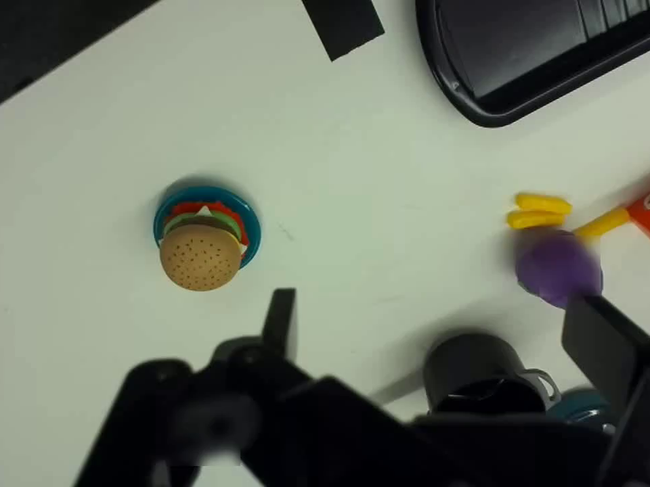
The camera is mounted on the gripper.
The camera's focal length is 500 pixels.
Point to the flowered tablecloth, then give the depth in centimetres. The camera can't see the flowered tablecloth from here.
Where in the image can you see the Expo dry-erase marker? I can't tell, because I don't see any Expo dry-erase marker.
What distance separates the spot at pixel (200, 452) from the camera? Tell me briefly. The spot at pixel (200, 452) sits about 11.4 cm away.
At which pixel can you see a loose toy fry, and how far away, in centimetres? (602, 221), 49.7 cm
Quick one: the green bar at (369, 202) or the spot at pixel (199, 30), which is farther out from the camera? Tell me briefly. I don't see the green bar anywhere in the frame.
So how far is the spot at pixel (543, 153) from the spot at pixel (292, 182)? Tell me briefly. That's roughly 23.8 cm.
